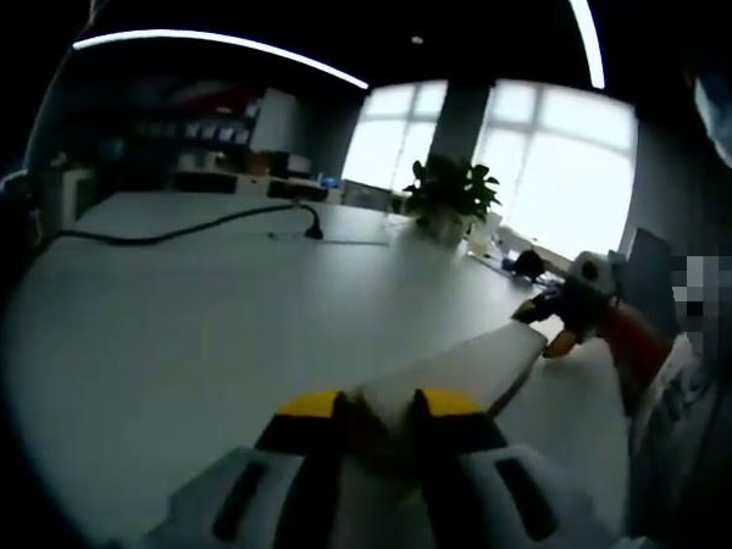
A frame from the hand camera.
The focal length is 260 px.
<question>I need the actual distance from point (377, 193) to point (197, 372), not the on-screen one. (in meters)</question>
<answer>Just about 3.224 meters.</answer>
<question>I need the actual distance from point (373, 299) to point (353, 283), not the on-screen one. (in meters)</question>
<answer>Just about 0.045 meters.</answer>
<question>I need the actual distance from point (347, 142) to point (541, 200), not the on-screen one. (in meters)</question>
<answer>Just about 3.419 meters.</answer>
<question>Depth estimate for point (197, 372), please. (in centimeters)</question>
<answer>It's roughly 12.7 centimeters from the lens.</answer>
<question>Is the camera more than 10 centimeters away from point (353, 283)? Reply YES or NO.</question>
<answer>YES</answer>
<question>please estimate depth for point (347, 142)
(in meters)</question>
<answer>It's about 4.151 meters away.</answer>
